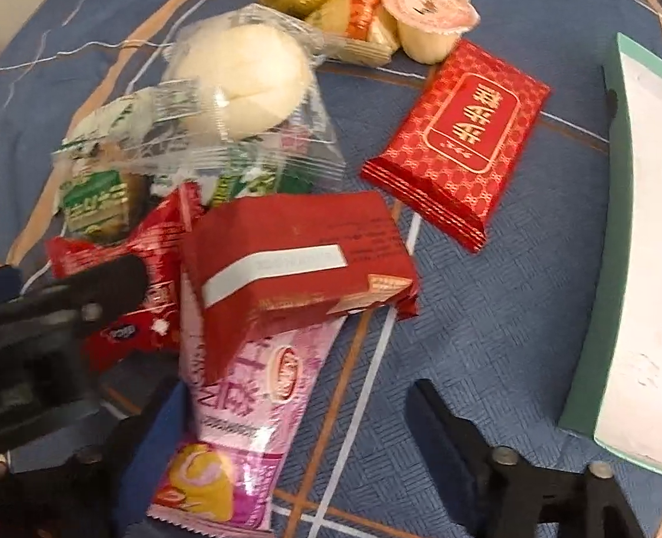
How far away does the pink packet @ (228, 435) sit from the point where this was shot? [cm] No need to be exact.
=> 10 cm
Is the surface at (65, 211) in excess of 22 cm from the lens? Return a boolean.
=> False
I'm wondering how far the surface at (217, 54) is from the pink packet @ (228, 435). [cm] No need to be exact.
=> 13 cm
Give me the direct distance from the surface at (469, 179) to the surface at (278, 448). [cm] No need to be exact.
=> 13 cm
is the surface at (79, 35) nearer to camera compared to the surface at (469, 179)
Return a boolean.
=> False
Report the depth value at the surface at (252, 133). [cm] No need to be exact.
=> 12 cm
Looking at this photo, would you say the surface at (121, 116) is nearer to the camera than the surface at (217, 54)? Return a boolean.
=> False
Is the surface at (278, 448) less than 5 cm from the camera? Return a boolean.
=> False
